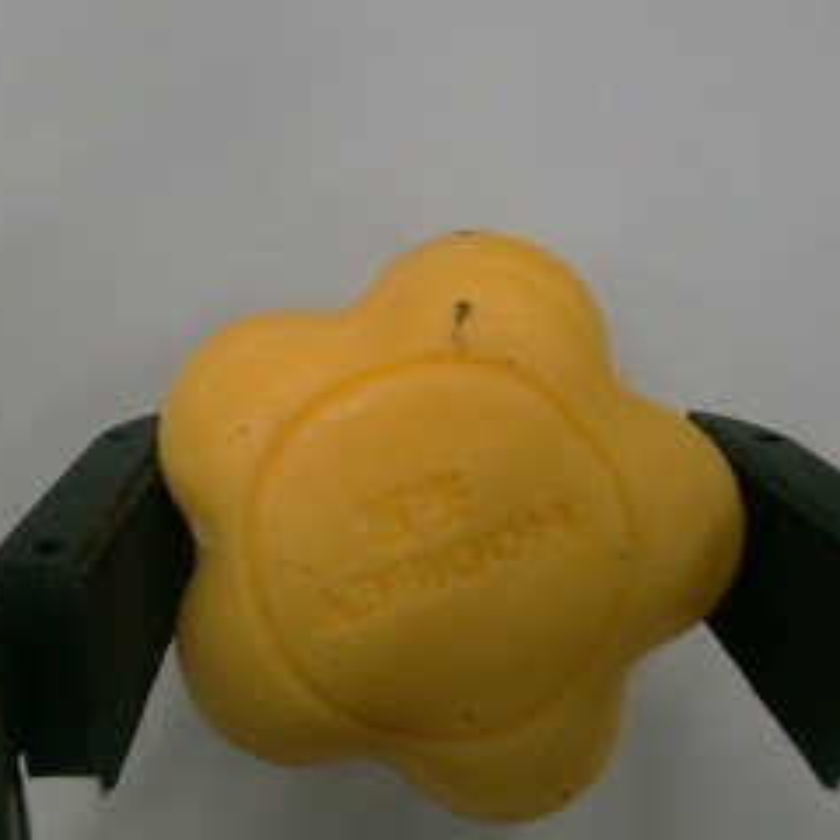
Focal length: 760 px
The span of the yellow flower-shaped soap seen at (463, 516) from edge to edge is 51 millimetres.
